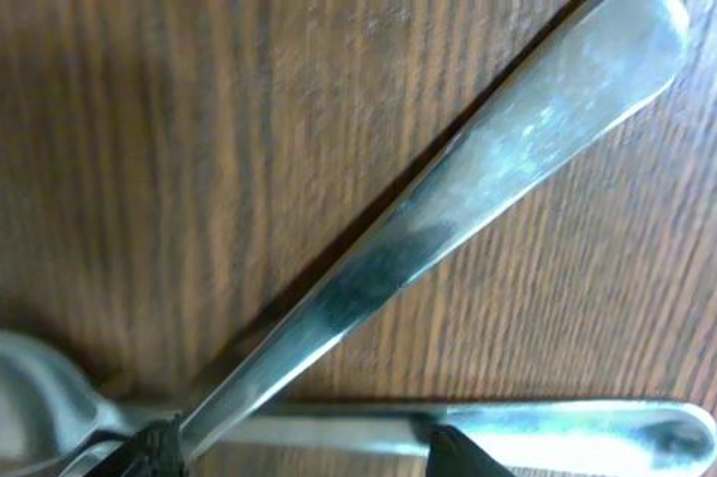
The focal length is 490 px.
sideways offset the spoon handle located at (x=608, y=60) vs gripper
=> 4.9 cm right
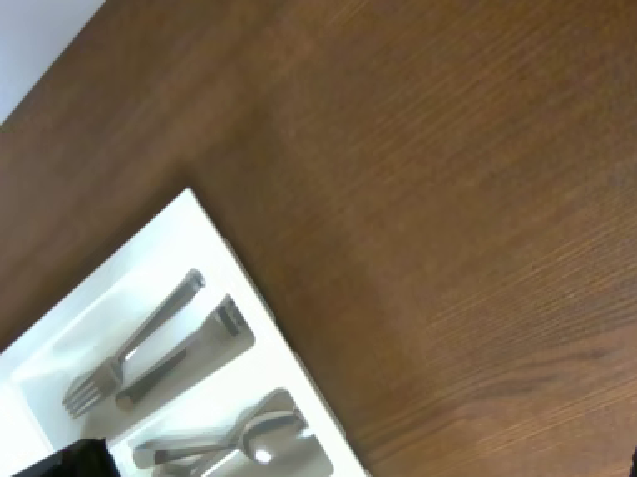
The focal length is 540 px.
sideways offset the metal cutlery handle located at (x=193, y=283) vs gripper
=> 14.0 cm left
